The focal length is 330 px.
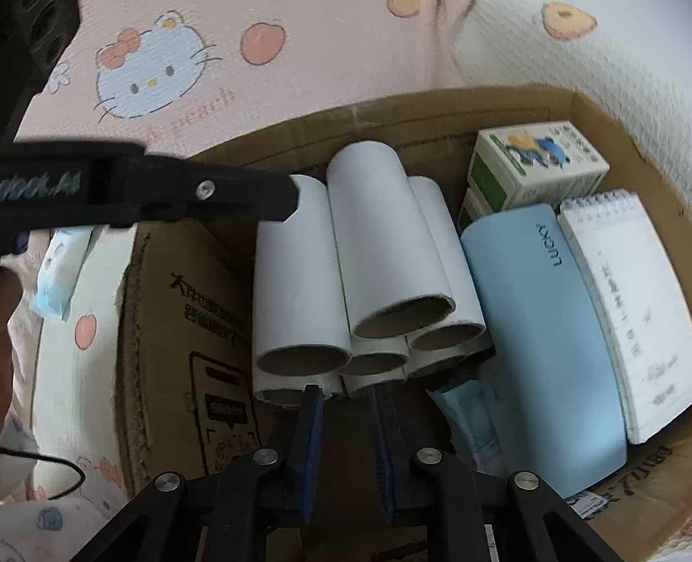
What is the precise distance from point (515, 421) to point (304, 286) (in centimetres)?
13.0

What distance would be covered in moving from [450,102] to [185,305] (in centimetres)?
19.2

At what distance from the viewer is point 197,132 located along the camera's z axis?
40.9cm

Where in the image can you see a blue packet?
(55,279)

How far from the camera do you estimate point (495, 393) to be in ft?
0.551

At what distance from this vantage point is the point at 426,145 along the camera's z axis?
0.636 ft

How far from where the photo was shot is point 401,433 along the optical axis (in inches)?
3.13

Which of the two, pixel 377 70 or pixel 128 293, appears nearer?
pixel 128 293

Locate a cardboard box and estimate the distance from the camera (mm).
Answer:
(172, 322), 131 mm

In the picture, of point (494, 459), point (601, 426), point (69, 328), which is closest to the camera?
point (601, 426)

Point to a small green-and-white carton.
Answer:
(535,164)

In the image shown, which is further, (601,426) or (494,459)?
(494,459)

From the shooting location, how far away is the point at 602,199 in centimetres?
14.1

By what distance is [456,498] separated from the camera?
0.054m

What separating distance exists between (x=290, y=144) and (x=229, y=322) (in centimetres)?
11.1

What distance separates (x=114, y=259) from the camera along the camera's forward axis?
15.49 inches

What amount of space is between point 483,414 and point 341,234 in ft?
0.468

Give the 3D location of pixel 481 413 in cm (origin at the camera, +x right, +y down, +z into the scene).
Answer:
(8.8, 8.4, 18.2)

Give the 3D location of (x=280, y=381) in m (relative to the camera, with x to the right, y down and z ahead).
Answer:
(-0.034, 0.052, 0.159)

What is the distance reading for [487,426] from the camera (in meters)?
0.178

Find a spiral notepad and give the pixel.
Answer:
[635,296]
